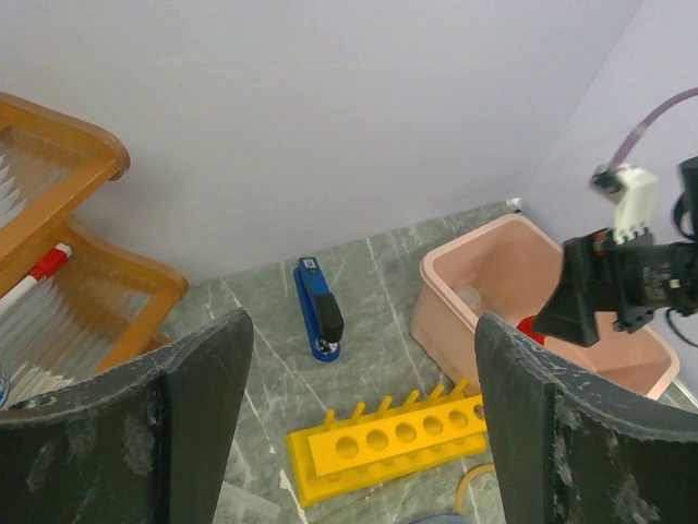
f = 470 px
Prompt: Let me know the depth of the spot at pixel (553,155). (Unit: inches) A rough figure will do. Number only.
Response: 34

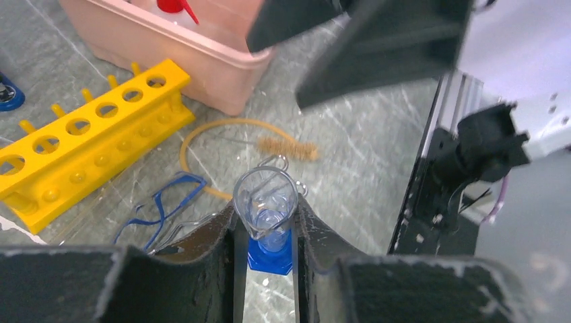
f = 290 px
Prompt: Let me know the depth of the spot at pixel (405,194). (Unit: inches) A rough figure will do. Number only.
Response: 18

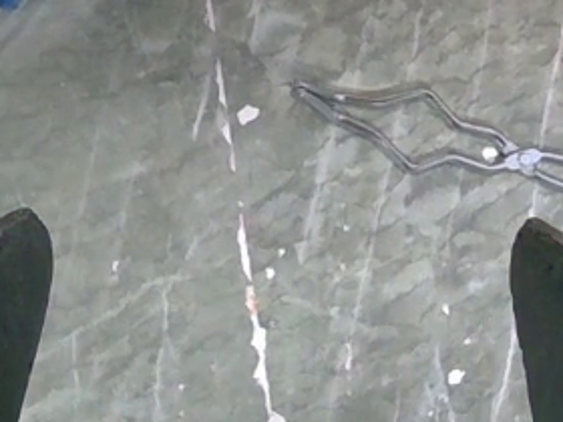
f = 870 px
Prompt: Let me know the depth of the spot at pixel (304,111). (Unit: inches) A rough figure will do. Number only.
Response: 13

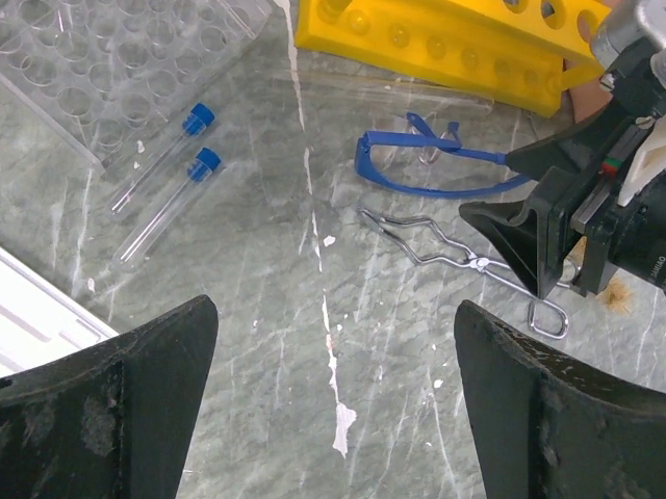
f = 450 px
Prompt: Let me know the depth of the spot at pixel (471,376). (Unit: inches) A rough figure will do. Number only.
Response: 5

